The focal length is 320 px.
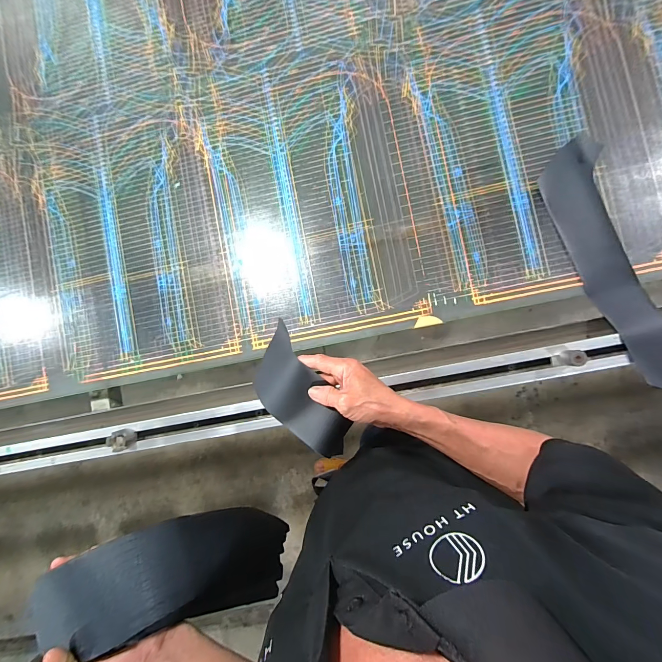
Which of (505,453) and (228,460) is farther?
(228,460)

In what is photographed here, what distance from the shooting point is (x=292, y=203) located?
1.921ft

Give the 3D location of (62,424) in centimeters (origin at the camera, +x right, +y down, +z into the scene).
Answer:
(-54.3, 18.9, 65.0)

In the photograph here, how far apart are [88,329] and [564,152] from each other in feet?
2.909

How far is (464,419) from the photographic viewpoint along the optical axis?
0.369 meters

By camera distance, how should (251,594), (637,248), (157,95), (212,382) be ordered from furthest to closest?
1. (212,382)
2. (157,95)
3. (637,248)
4. (251,594)

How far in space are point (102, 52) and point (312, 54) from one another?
1.296ft

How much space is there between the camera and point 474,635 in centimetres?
14.4

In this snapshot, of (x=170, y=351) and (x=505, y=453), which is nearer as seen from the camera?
(x=505, y=453)

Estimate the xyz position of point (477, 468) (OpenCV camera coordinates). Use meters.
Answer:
(0.170, 0.159, 0.370)

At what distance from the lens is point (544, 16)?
56.2 cm

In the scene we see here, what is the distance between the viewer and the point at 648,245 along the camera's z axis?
1.705 feet

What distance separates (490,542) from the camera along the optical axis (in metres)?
0.208

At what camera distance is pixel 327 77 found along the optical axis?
591mm

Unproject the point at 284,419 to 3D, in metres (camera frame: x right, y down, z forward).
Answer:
(-0.060, 0.116, 0.418)

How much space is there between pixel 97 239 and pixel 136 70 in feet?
1.057

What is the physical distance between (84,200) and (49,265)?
139mm

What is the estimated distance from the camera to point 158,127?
610 millimetres

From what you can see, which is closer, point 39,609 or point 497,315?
point 39,609

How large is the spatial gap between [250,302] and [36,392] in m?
0.450

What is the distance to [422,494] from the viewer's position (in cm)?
27.6

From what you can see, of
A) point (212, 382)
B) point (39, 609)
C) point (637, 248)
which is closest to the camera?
point (39, 609)

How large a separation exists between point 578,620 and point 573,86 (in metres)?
0.730
